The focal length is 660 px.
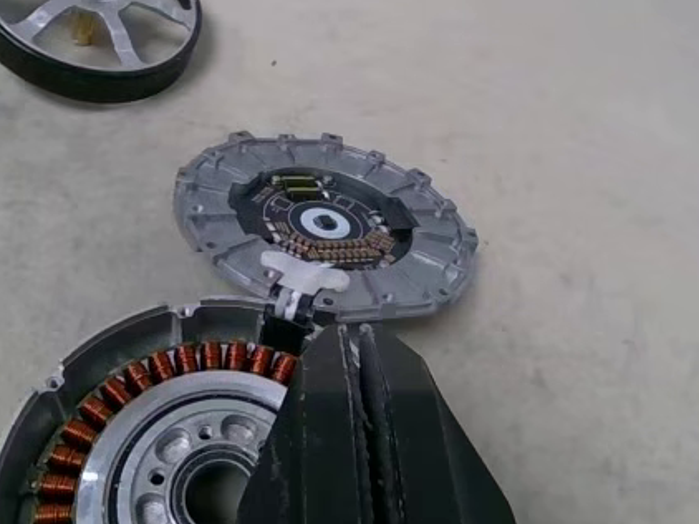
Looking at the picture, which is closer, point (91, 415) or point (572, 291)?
point (91, 415)

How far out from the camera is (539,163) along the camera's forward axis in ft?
0.68

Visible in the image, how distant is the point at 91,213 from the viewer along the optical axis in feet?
0.52

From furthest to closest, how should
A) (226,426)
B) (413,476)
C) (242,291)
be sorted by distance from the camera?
(242,291)
(226,426)
(413,476)

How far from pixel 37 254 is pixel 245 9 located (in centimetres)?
12.7

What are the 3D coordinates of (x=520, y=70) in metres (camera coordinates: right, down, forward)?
(0.061, -0.069, 0.240)

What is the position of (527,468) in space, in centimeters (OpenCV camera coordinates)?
(3.7, 4.3, 14.3)

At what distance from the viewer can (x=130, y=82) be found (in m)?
0.18

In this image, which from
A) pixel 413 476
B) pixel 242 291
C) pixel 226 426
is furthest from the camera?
pixel 242 291

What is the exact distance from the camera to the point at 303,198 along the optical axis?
0.542ft

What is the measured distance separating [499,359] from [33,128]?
135mm

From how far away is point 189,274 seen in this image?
152 mm

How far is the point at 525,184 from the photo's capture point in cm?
20.0

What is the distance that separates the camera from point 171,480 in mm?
107

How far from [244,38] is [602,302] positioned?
0.14 meters

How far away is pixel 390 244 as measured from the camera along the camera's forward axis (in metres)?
0.16

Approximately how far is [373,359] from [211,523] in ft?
0.16

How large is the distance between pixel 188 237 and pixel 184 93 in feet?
0.21

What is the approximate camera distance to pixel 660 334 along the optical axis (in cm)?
17.5

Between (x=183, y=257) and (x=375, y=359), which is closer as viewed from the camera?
(x=375, y=359)

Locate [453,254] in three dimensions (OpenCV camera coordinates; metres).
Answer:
(0.025, -0.002, 0.162)

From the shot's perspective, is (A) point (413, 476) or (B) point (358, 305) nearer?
(A) point (413, 476)

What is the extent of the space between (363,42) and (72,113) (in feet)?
0.34
